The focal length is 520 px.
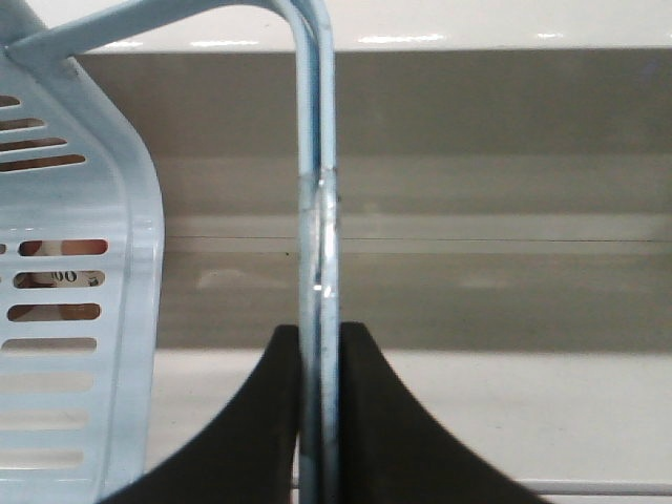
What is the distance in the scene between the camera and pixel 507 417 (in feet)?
1.328

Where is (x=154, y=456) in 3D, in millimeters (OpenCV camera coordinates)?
(-124, 172, 383)

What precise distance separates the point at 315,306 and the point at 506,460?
336mm

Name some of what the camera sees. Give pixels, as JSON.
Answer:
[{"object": "basket", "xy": [74, 314]}]

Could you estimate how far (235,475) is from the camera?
6.3 cm

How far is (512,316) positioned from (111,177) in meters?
0.381

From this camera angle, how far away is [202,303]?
51.2 centimetres

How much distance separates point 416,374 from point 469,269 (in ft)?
0.486

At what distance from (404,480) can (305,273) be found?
5.4cm

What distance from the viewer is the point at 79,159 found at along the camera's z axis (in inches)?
9.80

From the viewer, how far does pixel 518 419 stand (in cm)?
40.3

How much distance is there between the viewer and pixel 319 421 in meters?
0.096

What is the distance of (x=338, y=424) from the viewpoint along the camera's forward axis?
0.338 feet

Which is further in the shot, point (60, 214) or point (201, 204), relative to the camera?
point (201, 204)

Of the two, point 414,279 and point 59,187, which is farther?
point 414,279

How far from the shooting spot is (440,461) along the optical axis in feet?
0.228

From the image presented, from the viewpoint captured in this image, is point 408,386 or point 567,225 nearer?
point 408,386

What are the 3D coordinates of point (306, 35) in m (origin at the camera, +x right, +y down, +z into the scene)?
(-0.004, -0.044, 0.121)
